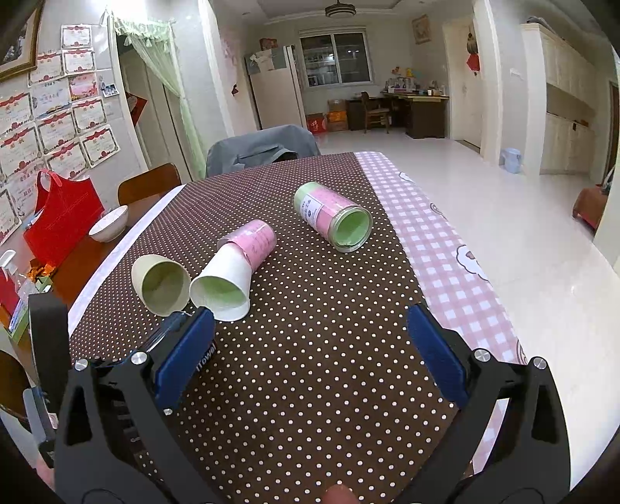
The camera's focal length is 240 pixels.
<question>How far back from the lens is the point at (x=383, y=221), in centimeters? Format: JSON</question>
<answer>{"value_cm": 36.6}</answer>
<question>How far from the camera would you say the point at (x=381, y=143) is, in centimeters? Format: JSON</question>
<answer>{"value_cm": 341.2}</answer>
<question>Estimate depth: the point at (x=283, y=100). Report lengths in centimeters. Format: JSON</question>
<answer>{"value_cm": 331.9}</answer>
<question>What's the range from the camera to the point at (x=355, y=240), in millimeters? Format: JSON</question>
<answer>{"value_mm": 330}</answer>
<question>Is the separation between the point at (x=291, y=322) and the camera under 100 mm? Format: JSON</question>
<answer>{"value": false}</answer>
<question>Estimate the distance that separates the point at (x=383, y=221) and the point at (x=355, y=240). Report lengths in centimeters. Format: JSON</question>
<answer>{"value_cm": 7.1}</answer>
